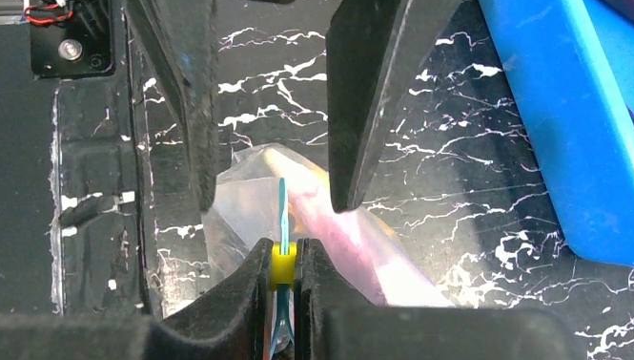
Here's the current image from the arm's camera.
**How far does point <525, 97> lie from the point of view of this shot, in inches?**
Around 16.1 in

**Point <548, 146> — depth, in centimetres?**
Around 39.1 cm

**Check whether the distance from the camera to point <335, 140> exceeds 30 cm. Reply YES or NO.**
NO

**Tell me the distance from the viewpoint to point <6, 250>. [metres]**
Around 0.330 m

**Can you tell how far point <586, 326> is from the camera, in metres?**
Around 0.390 m

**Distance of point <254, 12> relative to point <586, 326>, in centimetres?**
Around 44.2 cm

